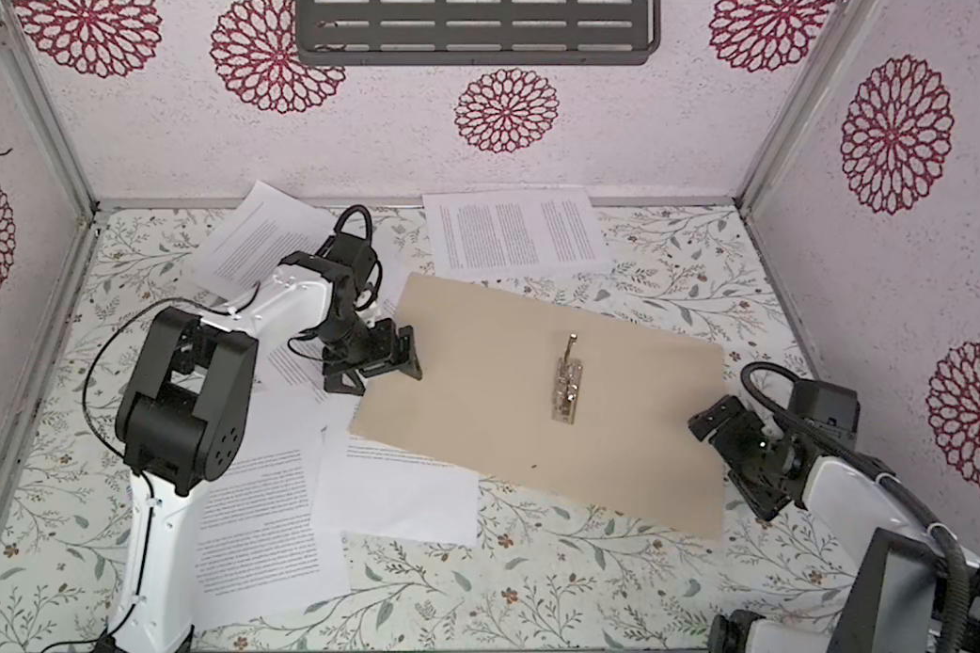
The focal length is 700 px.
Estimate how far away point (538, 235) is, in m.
1.192
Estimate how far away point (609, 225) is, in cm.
121.1
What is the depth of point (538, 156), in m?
1.220
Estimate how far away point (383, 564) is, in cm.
84.7
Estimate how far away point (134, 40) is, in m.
1.034
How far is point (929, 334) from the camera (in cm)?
88.3
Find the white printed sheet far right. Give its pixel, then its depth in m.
(540, 234), 1.195 m
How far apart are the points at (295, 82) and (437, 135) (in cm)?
25.3
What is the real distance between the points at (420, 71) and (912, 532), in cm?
83.5
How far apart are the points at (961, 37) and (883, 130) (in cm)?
15.6
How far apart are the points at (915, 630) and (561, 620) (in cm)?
43.6
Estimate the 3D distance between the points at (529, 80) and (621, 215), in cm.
30.2
